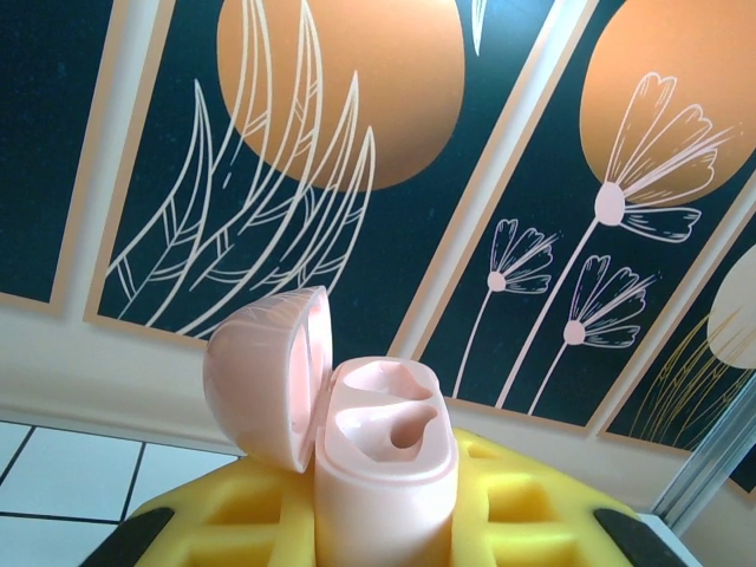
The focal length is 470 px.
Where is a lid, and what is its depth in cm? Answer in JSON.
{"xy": [274, 339], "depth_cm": 6.4}
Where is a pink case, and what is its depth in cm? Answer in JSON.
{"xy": [371, 416], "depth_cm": 7.5}
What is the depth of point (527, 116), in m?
0.479
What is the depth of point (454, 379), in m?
0.597
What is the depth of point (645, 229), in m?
0.572
